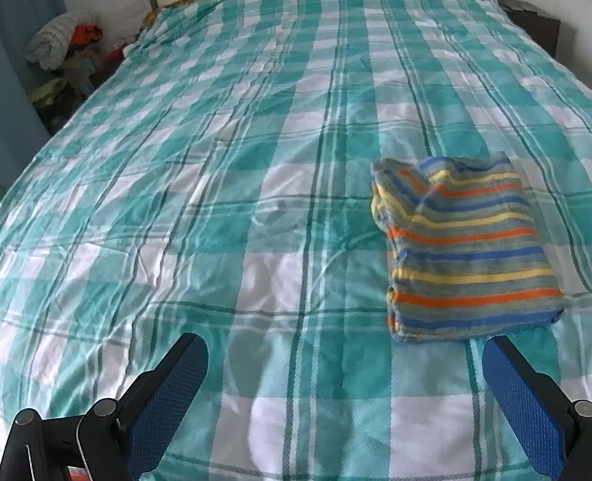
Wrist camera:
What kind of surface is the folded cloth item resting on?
A bed with a checked cover
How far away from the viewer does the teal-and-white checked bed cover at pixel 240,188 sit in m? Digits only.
0.474
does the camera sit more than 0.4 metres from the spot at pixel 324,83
yes
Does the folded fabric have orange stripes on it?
Yes, it has orange stripes.
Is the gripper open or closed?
The gripper is open.
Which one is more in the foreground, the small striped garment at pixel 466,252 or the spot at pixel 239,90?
small striped garment at pixel 466,252
